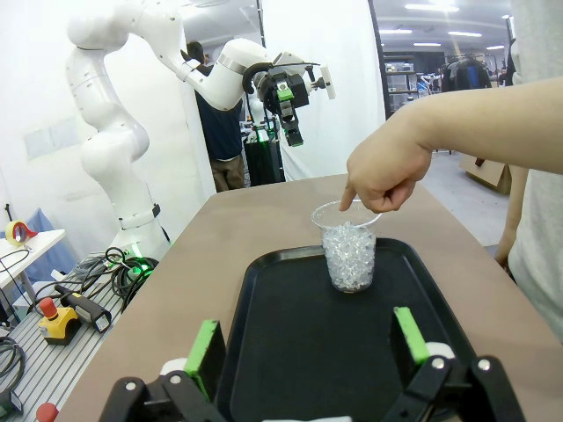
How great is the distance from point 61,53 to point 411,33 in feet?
18.88

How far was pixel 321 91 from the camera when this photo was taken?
232.2cm

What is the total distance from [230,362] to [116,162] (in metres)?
0.57

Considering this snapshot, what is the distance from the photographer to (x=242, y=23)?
4.41 metres

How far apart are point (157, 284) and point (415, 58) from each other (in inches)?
247.69

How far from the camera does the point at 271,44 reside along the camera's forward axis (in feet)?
7.51

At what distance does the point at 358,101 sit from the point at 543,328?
2.28 m

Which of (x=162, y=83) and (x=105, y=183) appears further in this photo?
(x=162, y=83)

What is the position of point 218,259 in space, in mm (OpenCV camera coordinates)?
(-115, 73, 565)

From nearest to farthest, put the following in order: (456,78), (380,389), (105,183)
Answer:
(380,389), (105,183), (456,78)

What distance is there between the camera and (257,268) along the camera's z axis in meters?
0.51

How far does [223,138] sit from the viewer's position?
2.09m

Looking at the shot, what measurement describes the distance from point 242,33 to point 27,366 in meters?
5.64

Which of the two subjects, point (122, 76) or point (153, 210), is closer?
point (153, 210)

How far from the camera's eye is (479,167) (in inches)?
109.61

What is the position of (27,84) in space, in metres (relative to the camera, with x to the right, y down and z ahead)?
(-1.854, -0.984, 1.611)

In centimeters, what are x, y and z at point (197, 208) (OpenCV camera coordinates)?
(-51.3, -6.6, 187.2)

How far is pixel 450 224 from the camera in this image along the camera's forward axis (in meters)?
0.54

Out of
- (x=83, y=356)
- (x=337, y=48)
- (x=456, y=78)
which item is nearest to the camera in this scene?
(x=83, y=356)

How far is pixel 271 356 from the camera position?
336 millimetres

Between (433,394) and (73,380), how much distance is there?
63.3 centimetres

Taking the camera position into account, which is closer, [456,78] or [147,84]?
[147,84]

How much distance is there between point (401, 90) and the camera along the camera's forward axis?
5434 mm
